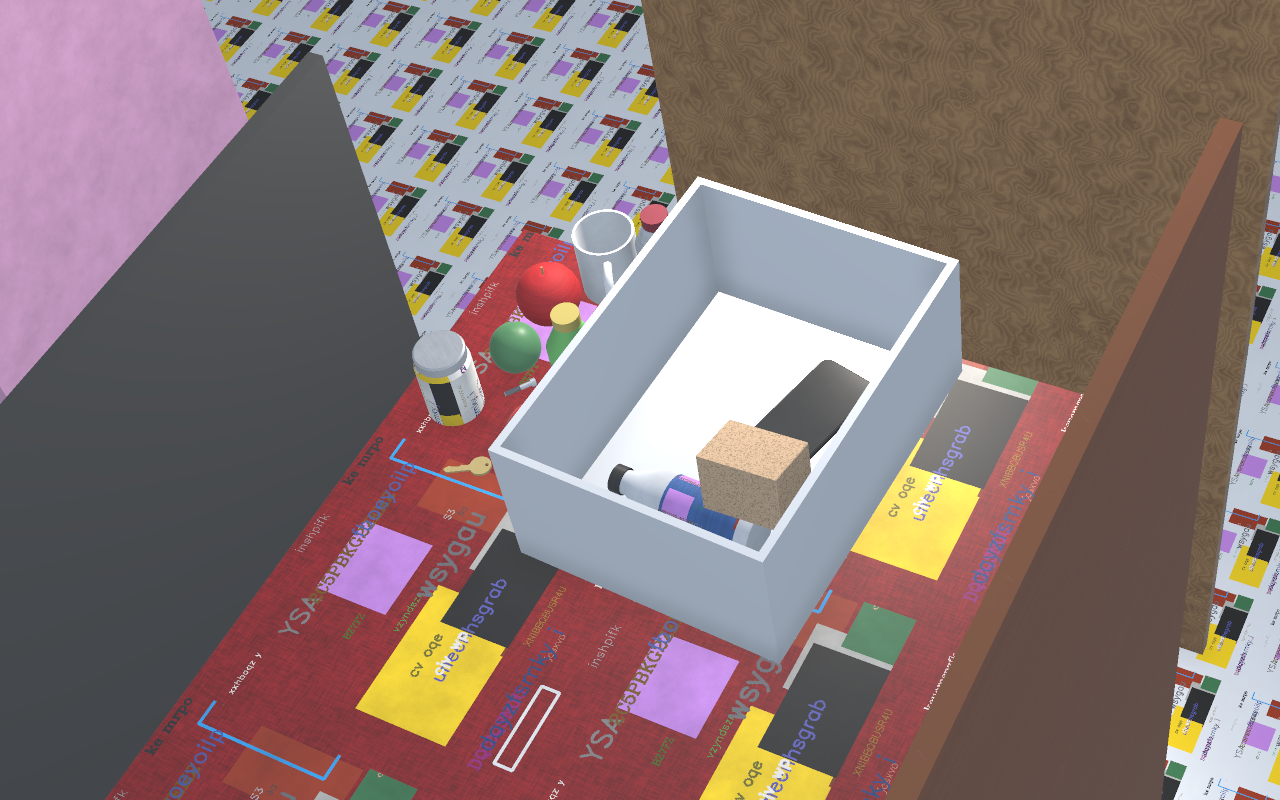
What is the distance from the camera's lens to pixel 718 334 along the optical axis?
216.9cm

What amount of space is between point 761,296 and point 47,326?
177.8 centimetres

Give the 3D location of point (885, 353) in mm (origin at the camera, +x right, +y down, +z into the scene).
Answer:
(261, -49, 2119)

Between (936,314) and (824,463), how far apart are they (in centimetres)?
22.8

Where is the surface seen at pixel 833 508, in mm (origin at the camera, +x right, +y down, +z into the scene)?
(183, 103, 1883)

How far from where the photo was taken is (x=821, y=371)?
2105 millimetres

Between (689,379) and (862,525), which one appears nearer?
(862,525)

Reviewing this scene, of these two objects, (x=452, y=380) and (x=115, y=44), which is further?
(x=115, y=44)

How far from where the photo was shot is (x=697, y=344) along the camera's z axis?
2.165 m

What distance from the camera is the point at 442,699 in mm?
1926

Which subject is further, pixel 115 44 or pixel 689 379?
pixel 115 44

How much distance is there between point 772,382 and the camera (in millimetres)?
2115

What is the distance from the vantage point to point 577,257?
2191 millimetres

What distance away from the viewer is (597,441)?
207.2cm

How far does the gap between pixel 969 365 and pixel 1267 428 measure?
4.047ft

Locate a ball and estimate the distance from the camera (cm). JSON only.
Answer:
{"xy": [515, 347], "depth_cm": 213.7}

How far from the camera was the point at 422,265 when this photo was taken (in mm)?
3644

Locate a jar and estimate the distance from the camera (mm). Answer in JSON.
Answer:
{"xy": [447, 378], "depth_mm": 2081}

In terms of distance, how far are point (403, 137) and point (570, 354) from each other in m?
2.012
